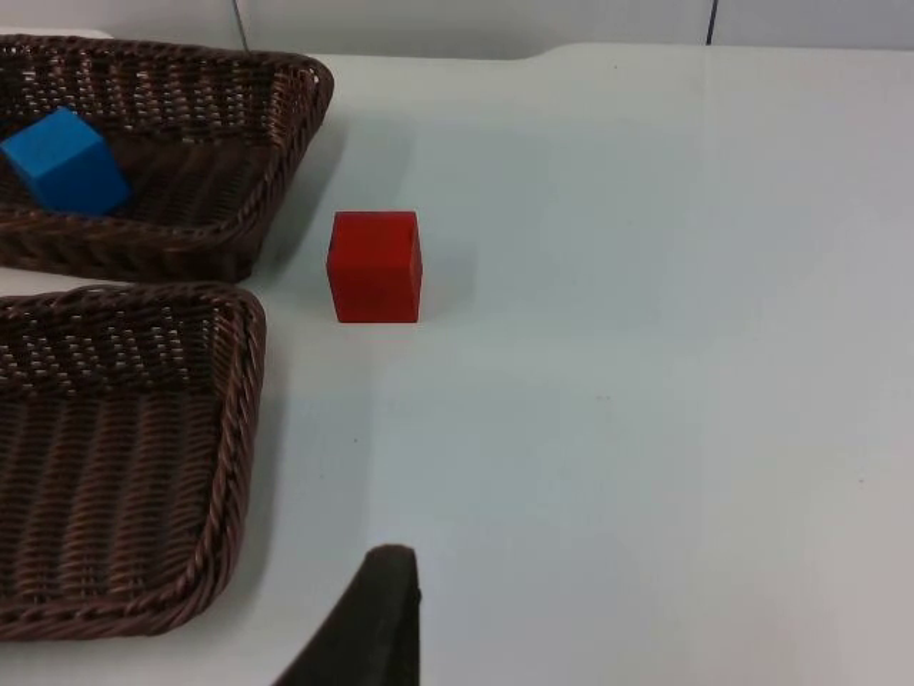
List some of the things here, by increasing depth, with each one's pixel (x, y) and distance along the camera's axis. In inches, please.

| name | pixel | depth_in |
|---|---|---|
| brown wicker basket | [129, 415] | 18.9 |
| red cube | [374, 267] | 19.5 |
| blue cube | [66, 165] | 21.4 |
| brown wicker basket | [209, 143] | 24.9 |

